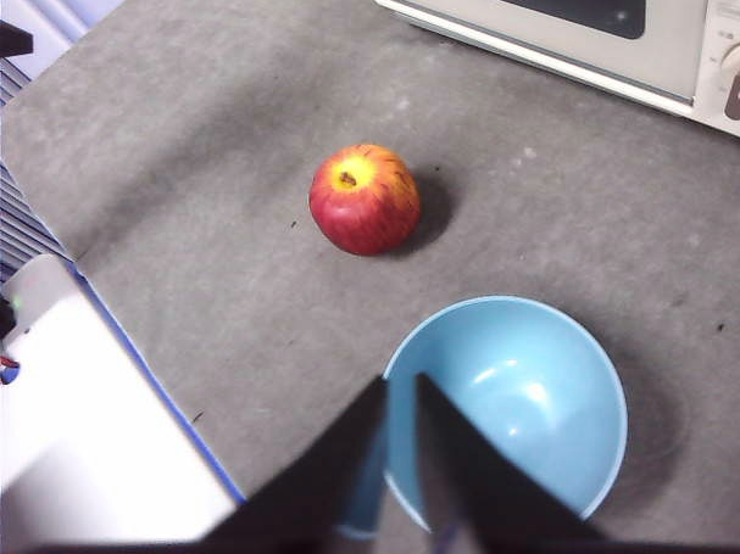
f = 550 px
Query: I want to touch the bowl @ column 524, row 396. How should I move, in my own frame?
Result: That's 7.1 centimetres to the right, 11.6 centimetres down and 16.2 centimetres forward.
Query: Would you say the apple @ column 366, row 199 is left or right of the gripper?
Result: I'm going with left.
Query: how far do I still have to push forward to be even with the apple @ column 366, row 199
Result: About 23.7 centimetres, forward only.
